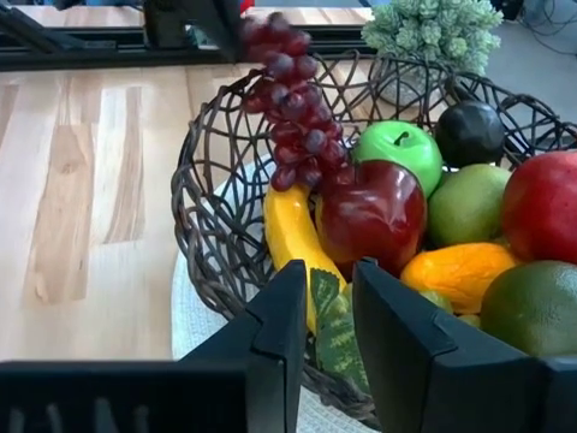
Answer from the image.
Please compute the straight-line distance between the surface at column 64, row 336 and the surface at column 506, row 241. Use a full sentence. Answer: Between the surface at column 64, row 336 and the surface at column 506, row 241, the distance is 31.1 centimeters.
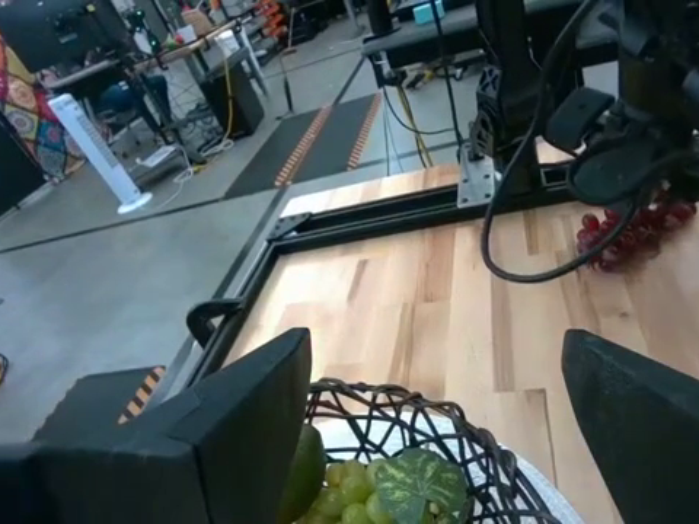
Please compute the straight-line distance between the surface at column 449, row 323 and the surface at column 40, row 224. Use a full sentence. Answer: Between the surface at column 449, row 323 and the surface at column 40, row 224, the distance is 490.7 centimeters.
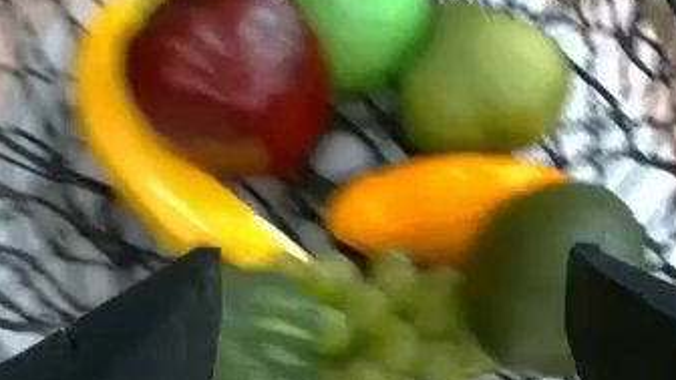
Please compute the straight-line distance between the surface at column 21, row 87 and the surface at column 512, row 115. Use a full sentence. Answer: Between the surface at column 21, row 87 and the surface at column 512, row 115, the distance is 24.3 centimeters.
